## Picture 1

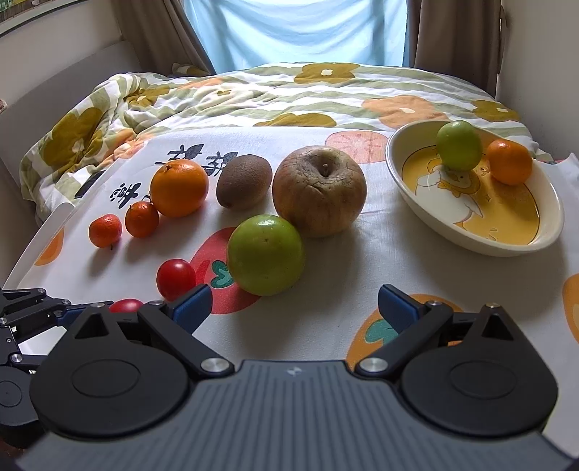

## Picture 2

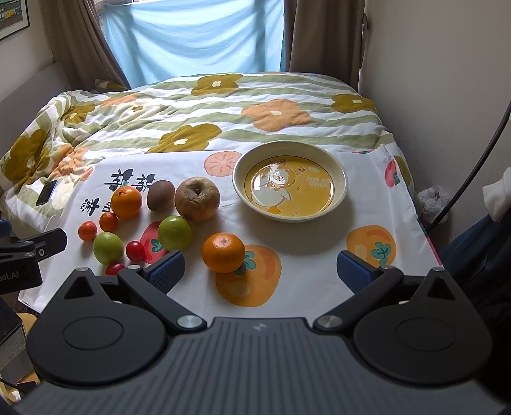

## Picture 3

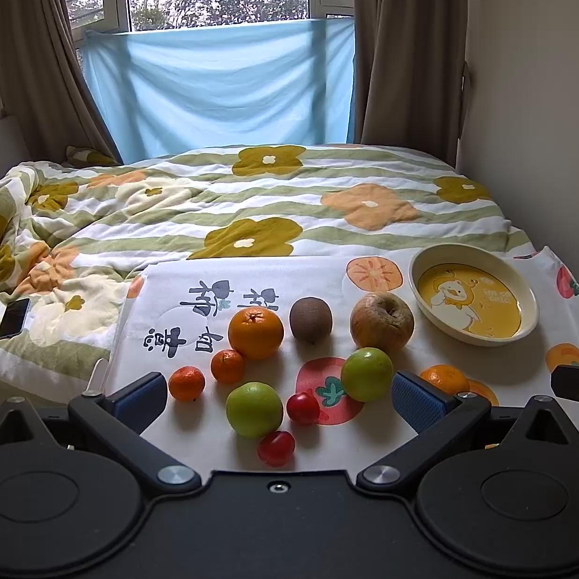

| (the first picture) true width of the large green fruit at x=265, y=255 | 5.2 centimeters |
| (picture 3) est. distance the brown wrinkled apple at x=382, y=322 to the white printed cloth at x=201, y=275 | 27.1 centimeters |
